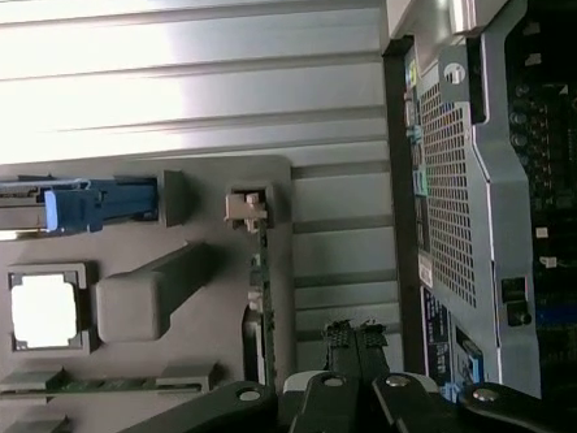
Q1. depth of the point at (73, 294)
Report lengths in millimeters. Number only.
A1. 364

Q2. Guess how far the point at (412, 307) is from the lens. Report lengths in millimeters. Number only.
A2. 356

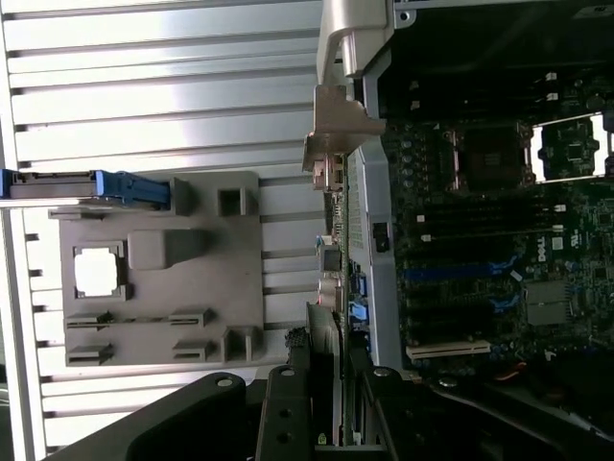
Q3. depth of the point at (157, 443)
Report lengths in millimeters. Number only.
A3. 81

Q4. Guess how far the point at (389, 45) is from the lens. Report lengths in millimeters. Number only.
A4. 261

